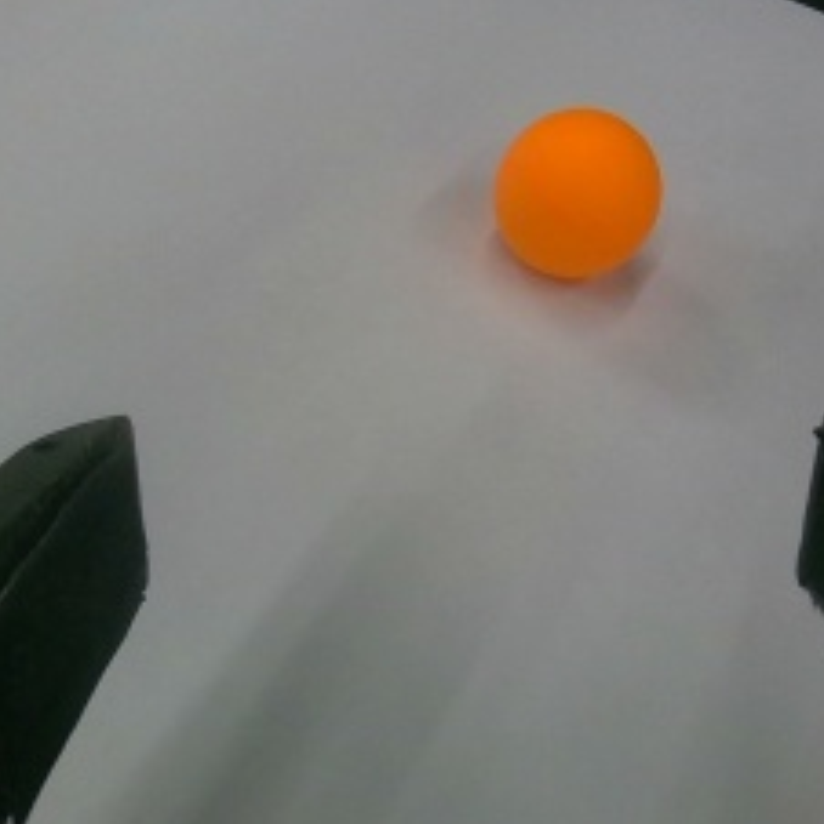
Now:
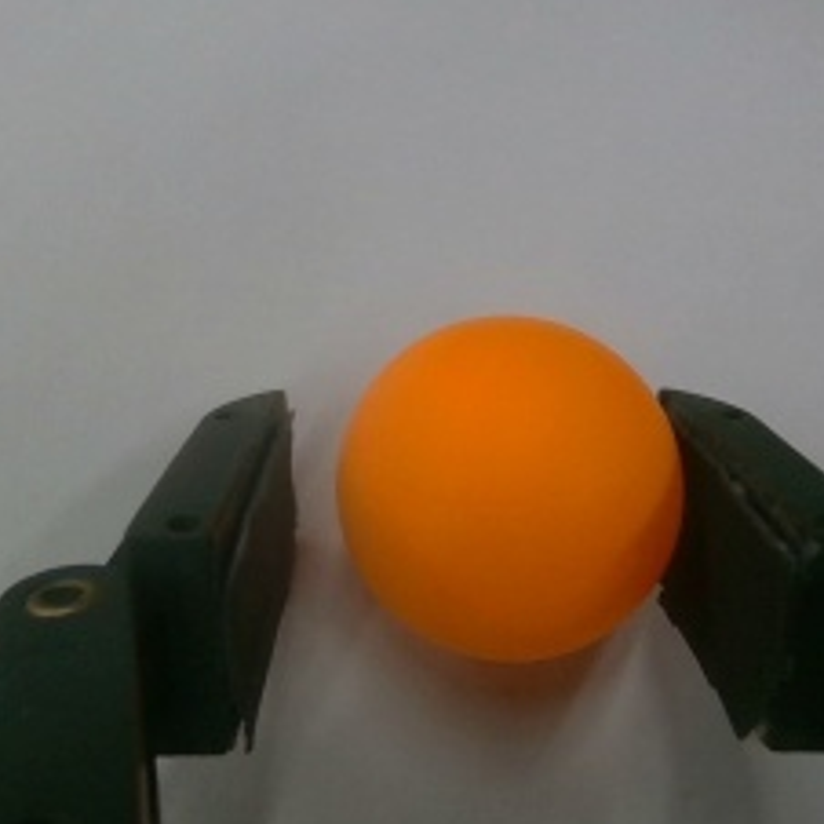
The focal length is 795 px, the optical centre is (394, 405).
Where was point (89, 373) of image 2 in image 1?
[342, 163]
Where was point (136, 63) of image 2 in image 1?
[347, 21]
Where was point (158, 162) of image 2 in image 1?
[366, 70]
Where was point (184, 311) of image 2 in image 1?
[389, 140]
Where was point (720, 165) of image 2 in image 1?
[698, 98]
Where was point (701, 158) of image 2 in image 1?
[687, 94]
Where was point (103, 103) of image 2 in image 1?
[331, 40]
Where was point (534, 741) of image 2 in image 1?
[580, 328]
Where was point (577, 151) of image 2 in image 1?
[611, 84]
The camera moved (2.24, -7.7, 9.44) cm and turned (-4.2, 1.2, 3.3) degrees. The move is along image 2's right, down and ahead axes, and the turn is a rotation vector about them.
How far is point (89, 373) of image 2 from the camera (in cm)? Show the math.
In image 1: (342, 163)
Lens distortion: small
Without the rotation = (342, 163) rotated by (4.2, -1.2, -3.3) degrees = (308, 101)
Disparity in y = 101 - 373 = -272 px
Pixels from centre = 101 - 405 = -304 px
Depth = (focal length · move down - pixels from centre · move ahead) / disparity = (795 · (-7.7) - (-304) · 9.44) / (-272) = (-6121.5 - (-2869.76)) / (-272) = -3251.74 / (-272) = 12.0 cm
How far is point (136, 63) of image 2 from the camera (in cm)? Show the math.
In image 1: (347, 21)
Lens distortion: small
Without the rotation = (347, 21) rotated by (4.2, -1.2, -3.3) degrees = (303, -50)
Disparity in x = 303 - 136 = 167 px
Pixels from centre = 303 - 394 = -91 px
Depth = (focal length · move right - pixels from centre · move ahead) / disparity = (795 · 2.24 - (-91) · 9.44) / 167 = (1780.8 - (-859.04)) / 167 = 2639.84 / 167 = 15.8 cm
